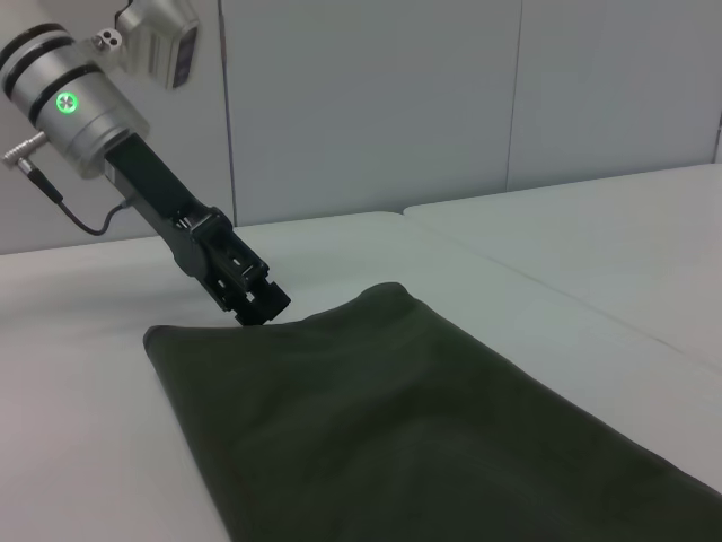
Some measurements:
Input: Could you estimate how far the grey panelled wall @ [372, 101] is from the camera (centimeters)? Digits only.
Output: 83.0
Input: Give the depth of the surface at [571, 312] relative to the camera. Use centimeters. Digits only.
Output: 56.3
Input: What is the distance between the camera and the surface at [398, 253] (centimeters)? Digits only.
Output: 71.1
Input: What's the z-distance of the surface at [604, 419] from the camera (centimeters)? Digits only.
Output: 41.2
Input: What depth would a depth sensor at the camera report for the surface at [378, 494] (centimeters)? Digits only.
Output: 33.7
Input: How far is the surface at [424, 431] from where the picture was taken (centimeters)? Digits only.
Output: 38.7
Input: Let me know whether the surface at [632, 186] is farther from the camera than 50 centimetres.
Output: yes
